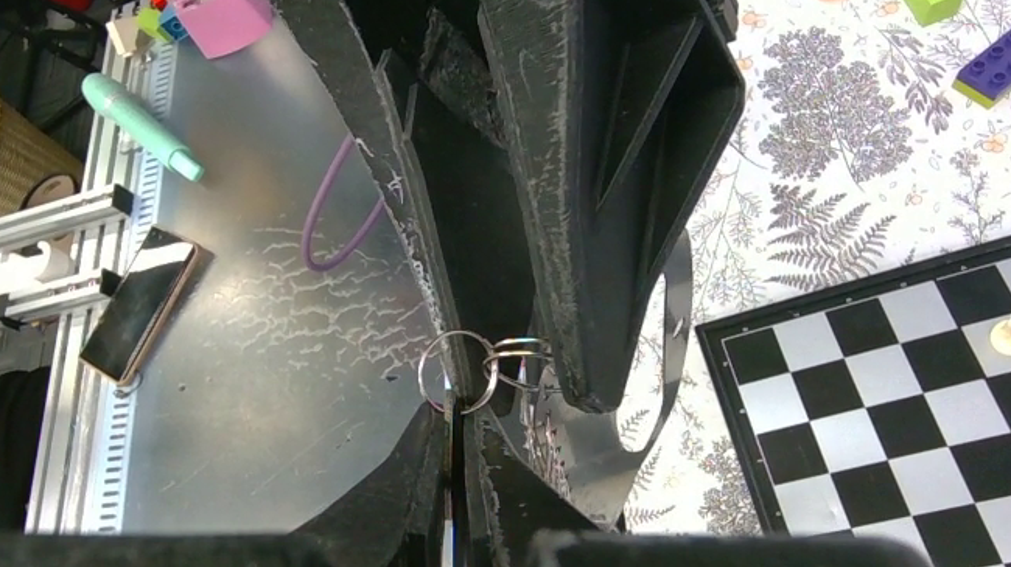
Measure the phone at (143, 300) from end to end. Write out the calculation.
Real span ≈ 16.0 cm
Endpoints: (103, 373), (178, 237)
Span in the image = sqrt((178 - 103)^2 + (373 - 237)^2) = 155 px
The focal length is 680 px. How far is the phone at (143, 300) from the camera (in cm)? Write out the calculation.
Depth = focal length * real span / span in the image = 680 * 16.0 / 155 = 70.2 cm
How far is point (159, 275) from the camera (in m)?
0.703
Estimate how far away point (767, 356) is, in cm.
47.1
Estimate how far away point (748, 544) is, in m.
0.034
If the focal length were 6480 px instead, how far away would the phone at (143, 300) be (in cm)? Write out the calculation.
Depth = focal length * real span / span in the image = 6480 * 16.0 / 155 = 668.9 cm
